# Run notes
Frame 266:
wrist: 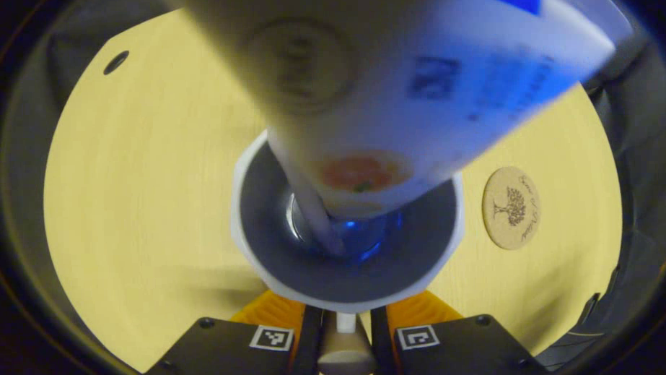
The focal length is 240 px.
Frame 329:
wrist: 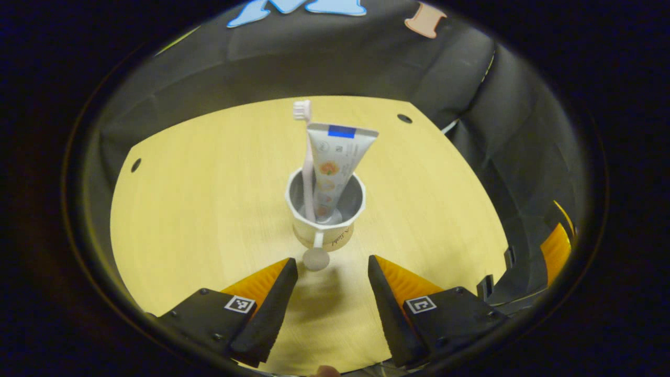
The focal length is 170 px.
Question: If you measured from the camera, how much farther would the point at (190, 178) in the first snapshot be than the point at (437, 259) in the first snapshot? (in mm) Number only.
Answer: 108

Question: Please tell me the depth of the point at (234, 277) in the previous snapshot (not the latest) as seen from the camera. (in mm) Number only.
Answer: 167

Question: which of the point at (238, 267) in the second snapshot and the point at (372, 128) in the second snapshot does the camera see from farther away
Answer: point at (372, 128) in the second snapshot

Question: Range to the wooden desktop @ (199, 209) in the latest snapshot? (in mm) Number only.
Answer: 230

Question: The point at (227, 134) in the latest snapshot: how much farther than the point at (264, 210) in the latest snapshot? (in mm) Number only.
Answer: 59

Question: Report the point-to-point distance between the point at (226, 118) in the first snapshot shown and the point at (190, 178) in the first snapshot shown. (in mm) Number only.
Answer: 72

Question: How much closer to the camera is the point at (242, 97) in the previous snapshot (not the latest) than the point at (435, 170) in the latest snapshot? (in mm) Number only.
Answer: 162

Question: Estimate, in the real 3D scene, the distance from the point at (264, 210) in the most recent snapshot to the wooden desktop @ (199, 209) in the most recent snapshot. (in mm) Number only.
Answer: 134

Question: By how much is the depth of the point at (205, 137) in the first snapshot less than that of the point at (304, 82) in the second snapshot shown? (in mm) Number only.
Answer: 190

